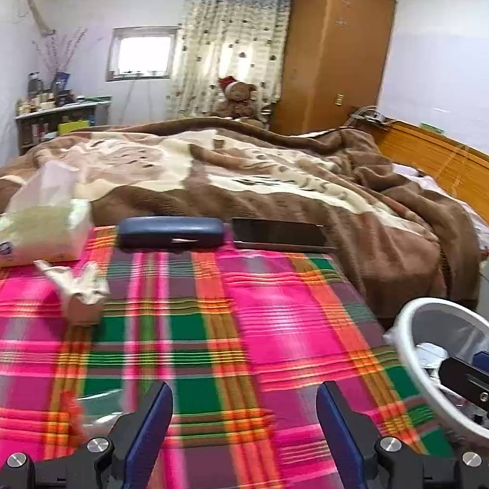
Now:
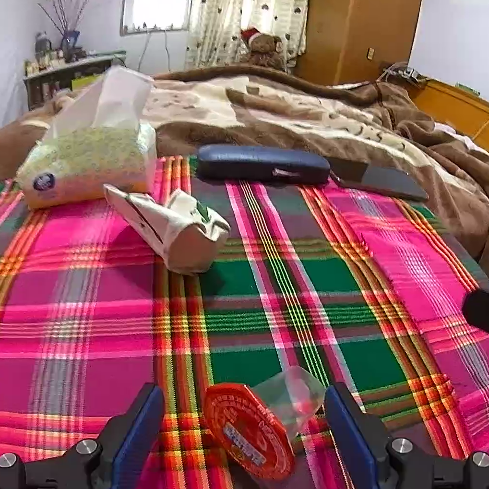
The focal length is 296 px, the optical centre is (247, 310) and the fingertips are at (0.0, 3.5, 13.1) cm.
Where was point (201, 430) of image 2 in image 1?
[66, 423]
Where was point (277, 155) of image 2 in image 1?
[180, 225]
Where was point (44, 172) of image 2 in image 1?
[4, 241]
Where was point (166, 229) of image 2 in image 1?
[63, 296]
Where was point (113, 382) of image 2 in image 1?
[26, 390]
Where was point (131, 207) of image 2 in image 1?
[50, 277]
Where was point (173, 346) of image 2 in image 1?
[64, 372]
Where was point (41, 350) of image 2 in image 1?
out of view
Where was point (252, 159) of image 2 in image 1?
[157, 230]
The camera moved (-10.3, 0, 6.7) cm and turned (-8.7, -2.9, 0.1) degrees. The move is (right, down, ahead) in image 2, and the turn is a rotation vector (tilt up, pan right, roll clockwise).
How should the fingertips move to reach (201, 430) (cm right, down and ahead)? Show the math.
Same point in image 1: (66, 423)
Lens distortion: too large to triangulate
Depth ≈ 12.9 cm
Right of the camera ≈ -2.1 cm
Down from the camera ≈ 5.6 cm
From the fingertips = (right, down, depth) - fingertips = (-2.1, 5.6, 12.9) - (0.0, 3.5, 13.1) = (-2.1, 2.1, -0.2) cm
Between the fingers? no
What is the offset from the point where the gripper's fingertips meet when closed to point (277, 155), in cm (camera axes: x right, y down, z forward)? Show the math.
Same point in image 1: (180, 225)
Lens distortion: too large to triangulate
Depth ≈ 29.1 cm
Right of the camera ≈ 3.3 cm
Down from the camera ≈ -16.9 cm
From the fingertips = (right, down, depth) - fingertips = (3.3, -16.9, 29.1) - (0.0, 3.5, 13.1) = (3.3, -20.4, 16.0) cm
Between the fingers? no
